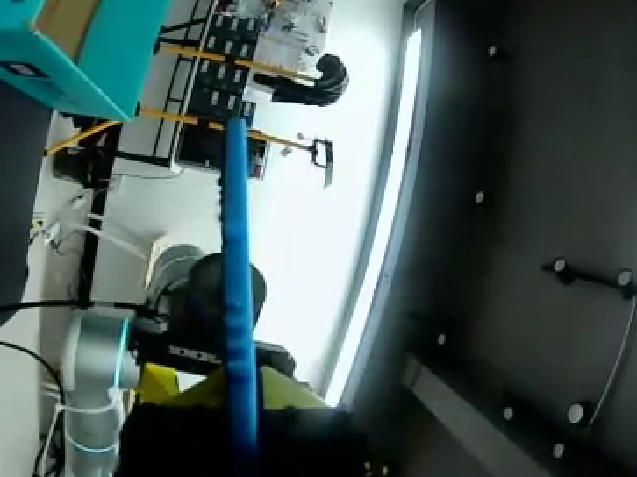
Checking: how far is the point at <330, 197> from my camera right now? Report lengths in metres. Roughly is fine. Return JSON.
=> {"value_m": 3.18}
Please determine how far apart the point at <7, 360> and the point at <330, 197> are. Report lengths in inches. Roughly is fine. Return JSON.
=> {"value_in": 109}
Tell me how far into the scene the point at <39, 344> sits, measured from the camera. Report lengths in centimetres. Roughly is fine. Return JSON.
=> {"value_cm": 198}
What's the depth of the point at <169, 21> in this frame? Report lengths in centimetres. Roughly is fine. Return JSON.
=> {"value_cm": 268}
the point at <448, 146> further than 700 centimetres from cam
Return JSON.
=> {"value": false}
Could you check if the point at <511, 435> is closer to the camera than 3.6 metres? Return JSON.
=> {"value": true}
